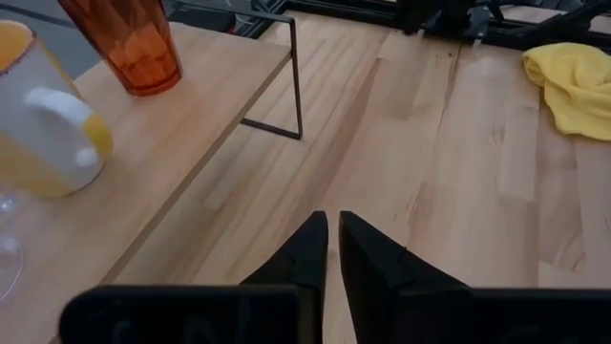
Which would the camera see as farther away: the spot at x=497, y=267 or the spot at x=366, y=229?
spot at x=497, y=267

Which would the camera see as farther away: the spot at x=188, y=182 or the spot at x=377, y=192?
spot at x=377, y=192

Which would the camera see as farther away: the spot at x=280, y=205 or the spot at x=143, y=50?
spot at x=280, y=205

The spot at x=498, y=270 is how far from the camera (millimetres)? Leave out the unit.
339

